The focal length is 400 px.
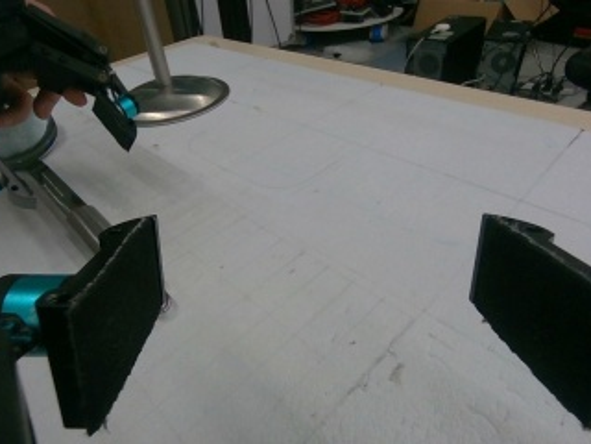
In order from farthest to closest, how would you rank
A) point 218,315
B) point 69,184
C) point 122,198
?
point 69,184 → point 122,198 → point 218,315

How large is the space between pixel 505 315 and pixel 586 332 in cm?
2.2

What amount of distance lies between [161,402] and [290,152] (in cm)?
23.2

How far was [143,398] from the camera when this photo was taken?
183 mm

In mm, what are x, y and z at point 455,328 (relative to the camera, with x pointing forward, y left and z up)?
(203, -79, -53)

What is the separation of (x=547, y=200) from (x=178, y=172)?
0.917ft

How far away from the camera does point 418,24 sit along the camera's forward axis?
7.898 ft

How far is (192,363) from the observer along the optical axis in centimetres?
19.6

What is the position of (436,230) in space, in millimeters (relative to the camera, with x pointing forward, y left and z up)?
(261, -89, -5)

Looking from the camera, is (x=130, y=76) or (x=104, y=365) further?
(x=130, y=76)

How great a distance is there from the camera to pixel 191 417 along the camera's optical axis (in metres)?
0.175

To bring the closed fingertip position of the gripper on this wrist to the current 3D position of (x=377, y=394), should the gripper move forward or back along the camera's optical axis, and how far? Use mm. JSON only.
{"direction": "forward", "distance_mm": 66}

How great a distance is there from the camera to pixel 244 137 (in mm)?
385

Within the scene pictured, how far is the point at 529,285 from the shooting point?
0.271 ft

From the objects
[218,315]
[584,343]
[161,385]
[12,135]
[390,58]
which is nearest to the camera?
[584,343]

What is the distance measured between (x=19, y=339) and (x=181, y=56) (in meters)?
0.644

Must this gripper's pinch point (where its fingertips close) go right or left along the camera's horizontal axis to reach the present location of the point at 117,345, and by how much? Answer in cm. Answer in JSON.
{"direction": "left", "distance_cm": 3.7}

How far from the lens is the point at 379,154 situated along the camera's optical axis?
340mm

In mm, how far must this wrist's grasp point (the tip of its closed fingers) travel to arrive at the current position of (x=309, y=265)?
133

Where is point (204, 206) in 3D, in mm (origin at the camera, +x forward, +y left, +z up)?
(301, 69, 12)

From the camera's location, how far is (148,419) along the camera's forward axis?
0.575ft

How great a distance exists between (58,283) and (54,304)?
0.038 feet

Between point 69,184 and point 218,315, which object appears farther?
point 69,184

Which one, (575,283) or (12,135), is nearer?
(575,283)

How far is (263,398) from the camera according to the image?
0.180 metres

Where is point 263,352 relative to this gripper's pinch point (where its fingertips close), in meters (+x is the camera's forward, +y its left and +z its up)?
(0.086, 0.019, -0.058)

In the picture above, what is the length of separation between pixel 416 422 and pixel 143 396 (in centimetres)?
12.2
